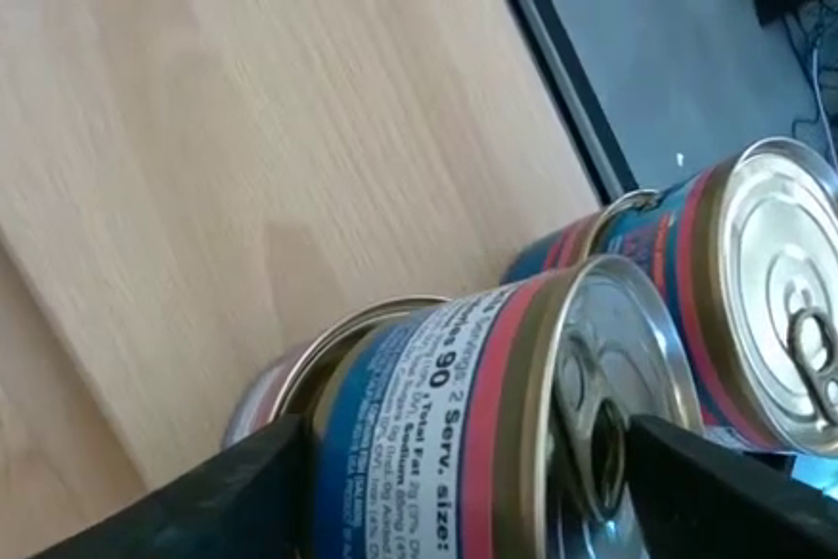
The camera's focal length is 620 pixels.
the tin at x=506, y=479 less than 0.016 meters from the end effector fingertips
no
